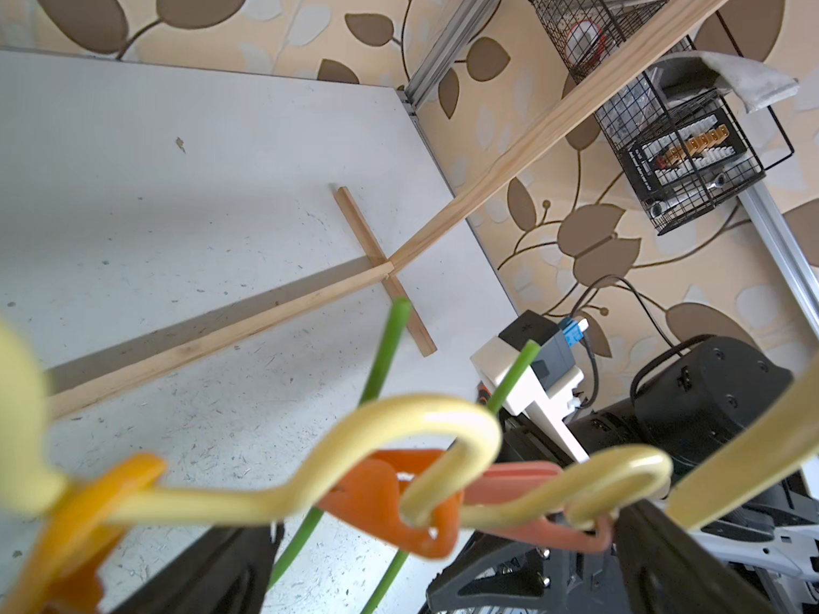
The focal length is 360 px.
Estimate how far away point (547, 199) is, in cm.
72.6
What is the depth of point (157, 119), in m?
0.43
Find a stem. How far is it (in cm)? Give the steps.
Location: (151, 24)
Endpoints: (115, 58), (158, 18)
Apparent size = √((158 − 115)² + (58 − 18)²) = 59 px
Physical size ≈ 7.1 cm
Depth = focal length × physical size / apparent size = 360 × 7.1 / 59 = 43.3 cm
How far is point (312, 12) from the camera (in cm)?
52.9
